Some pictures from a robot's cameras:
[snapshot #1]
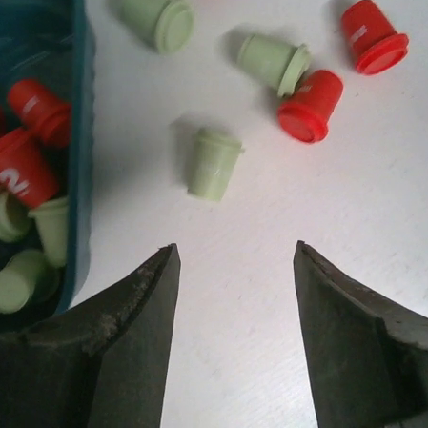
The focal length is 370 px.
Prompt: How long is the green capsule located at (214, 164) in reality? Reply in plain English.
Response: At its longest, the green capsule located at (214, 164) measures roughly 43 mm.

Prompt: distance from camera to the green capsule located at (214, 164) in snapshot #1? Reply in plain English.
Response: The photo places the green capsule located at (214, 164) in snapshot #1 at a depth of 235 mm.

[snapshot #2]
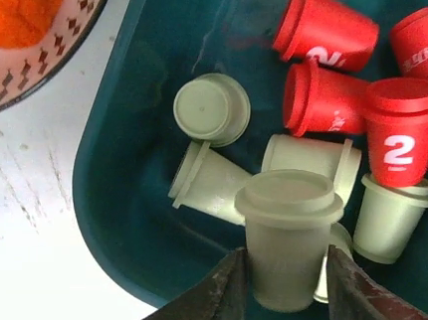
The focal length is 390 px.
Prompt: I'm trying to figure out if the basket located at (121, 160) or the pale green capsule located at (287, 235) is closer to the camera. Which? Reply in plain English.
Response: Comparing the basket located at (121, 160) with the pale green capsule located at (287, 235), the nearer to the camera is the pale green capsule.

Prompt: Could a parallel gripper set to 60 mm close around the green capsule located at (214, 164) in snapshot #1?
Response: yes

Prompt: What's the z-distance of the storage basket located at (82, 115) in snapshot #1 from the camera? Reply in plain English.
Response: The depth of the storage basket located at (82, 115) in snapshot #1 is 205 mm.

